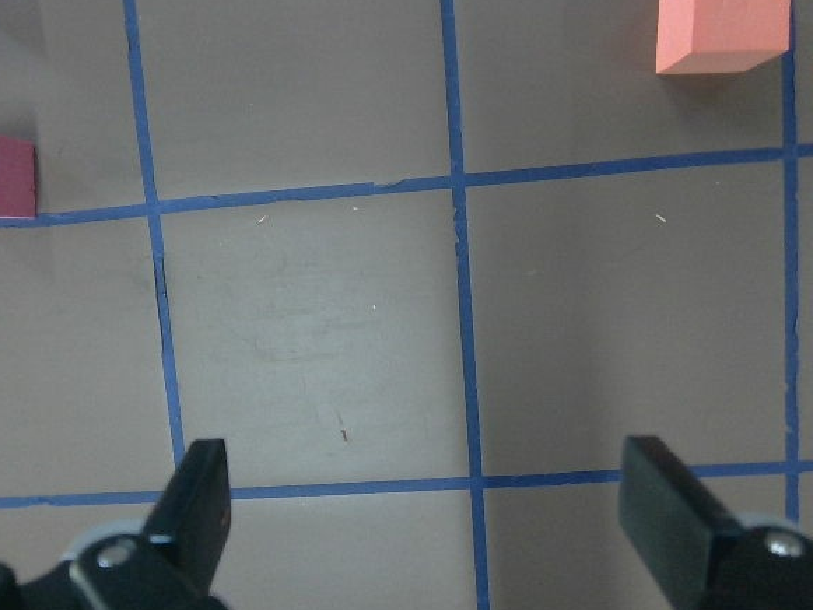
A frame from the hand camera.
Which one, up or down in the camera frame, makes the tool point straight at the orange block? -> up
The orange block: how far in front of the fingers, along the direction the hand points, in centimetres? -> roughly 29.3 centimeters
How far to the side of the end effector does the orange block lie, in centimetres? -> right: 20.0 centimeters
